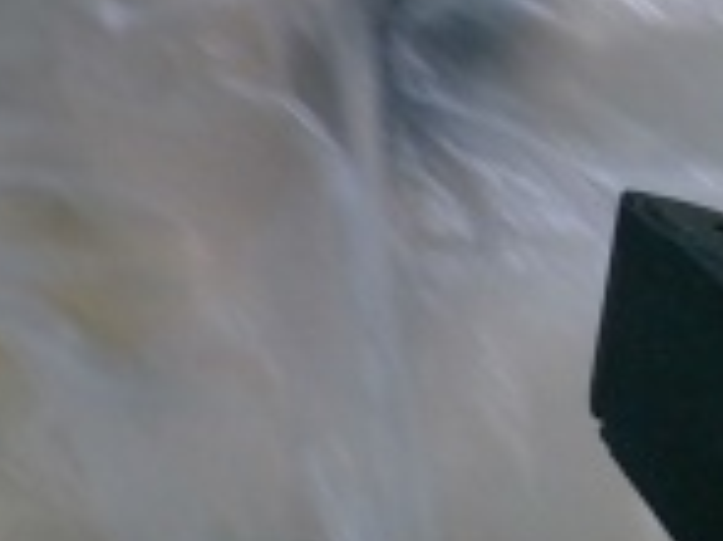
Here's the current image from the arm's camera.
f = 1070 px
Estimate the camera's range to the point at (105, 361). Depth: 215 mm.
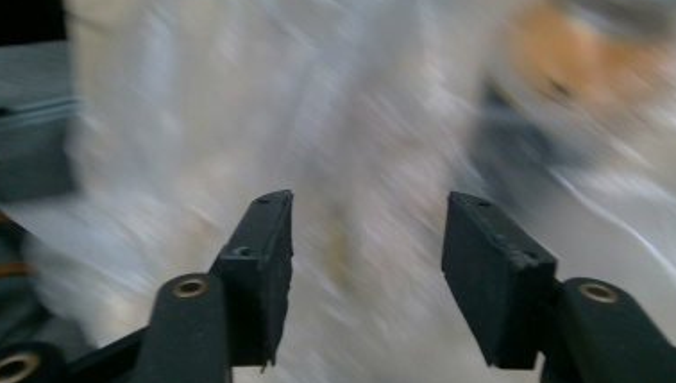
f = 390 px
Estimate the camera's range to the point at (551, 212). Depth: 197 mm.
